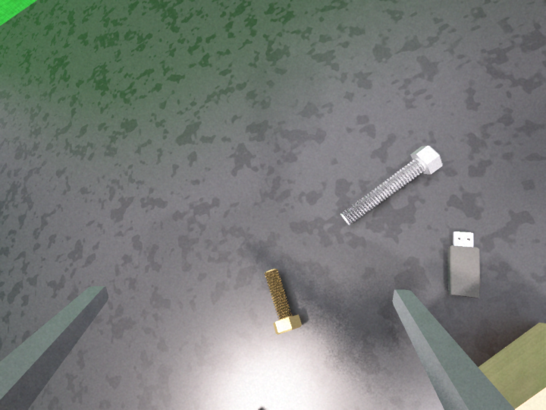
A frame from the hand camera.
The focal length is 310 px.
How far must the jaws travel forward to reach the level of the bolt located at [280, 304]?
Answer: Roughly 3.4 centimetres.
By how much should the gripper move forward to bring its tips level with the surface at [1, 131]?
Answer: Roughly 21.3 centimetres.
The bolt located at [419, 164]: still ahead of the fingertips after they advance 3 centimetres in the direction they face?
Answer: Yes.
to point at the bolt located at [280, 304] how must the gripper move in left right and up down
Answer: 1.2 centimetres to the right / 3.3 centimetres down.
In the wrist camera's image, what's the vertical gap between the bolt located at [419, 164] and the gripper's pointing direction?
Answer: 3.4 centimetres up.
